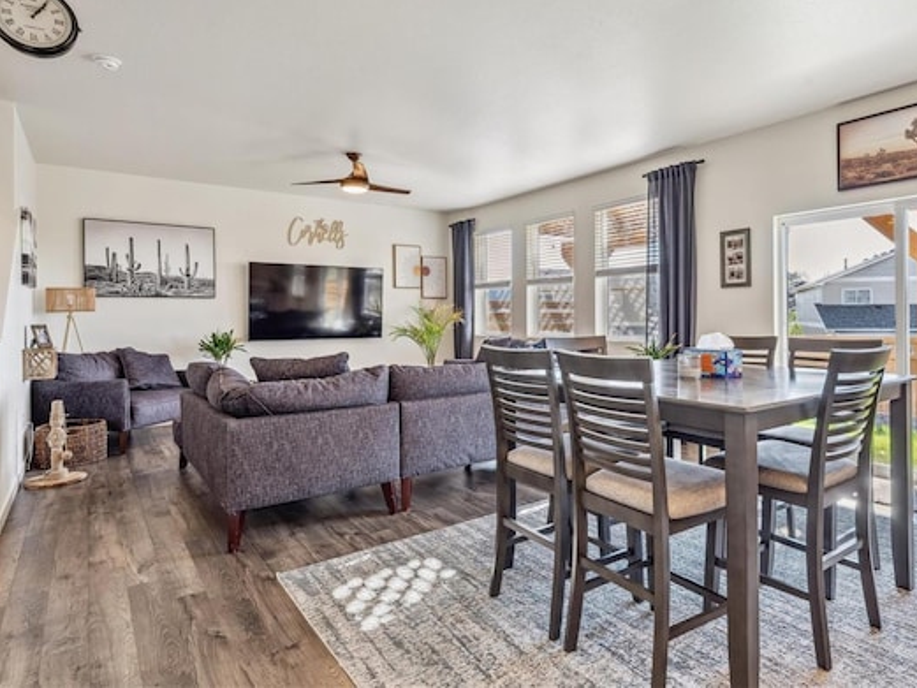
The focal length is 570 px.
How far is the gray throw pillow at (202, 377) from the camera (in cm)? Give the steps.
Edges: (211, 361), (196, 395)
Actual span ≈ 22.4 cm
Span in pixels = sqrt((211 - 196)^2 + (395 - 361)^2) = 37 px
Depth = focal length * actual span / span in pixels = 570 * 22.4 / 37 = 345.1 cm
